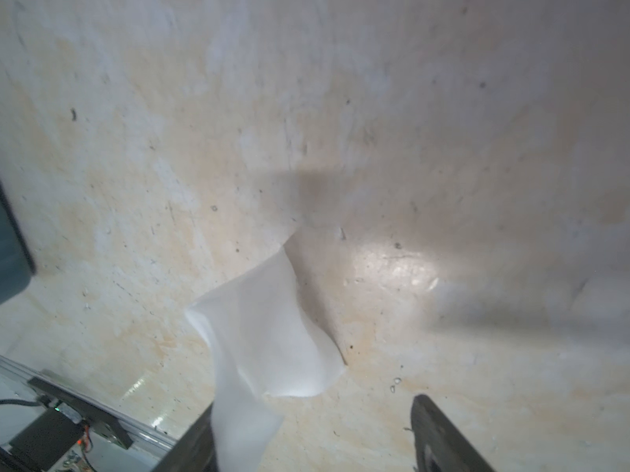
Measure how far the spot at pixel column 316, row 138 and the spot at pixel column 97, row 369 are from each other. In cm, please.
It's about 37.6 centimeters.
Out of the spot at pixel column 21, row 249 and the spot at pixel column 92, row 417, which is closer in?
I'd say the spot at pixel column 21, row 249.
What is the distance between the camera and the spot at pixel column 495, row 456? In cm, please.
That's 12.2 centimeters.
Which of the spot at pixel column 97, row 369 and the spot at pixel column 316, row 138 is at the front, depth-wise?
It looks like the spot at pixel column 316, row 138 is nearer.
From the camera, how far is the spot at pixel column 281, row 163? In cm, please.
It's roughly 10.3 centimeters from the lens.
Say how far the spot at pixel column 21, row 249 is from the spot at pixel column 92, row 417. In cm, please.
roughly 28.3 centimeters
